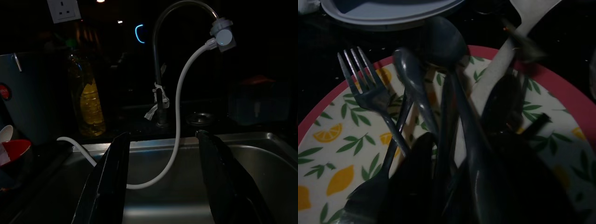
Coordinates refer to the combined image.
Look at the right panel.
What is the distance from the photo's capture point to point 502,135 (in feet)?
0.305

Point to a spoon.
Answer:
(449,51)

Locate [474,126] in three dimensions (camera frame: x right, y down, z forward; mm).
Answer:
(13, 8, 95)

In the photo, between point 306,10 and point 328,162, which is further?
point 306,10

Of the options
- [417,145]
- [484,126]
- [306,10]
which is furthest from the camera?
[306,10]

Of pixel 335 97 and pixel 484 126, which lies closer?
pixel 484 126

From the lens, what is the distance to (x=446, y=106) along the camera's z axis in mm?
121

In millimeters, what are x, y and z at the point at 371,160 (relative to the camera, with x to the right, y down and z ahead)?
(-52, 34, 129)

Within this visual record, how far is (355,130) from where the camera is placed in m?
0.141

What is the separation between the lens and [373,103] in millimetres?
130

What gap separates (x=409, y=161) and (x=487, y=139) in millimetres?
37

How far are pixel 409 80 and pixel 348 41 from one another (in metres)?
0.140

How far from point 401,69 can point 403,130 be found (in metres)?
0.042

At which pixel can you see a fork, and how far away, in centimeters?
[374,105], 12.9 centimeters

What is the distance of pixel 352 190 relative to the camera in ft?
0.384

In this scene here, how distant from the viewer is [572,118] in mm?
118

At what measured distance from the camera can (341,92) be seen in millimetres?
163

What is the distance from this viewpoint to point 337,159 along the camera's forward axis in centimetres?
13.0

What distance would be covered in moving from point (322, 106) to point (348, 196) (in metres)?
0.081
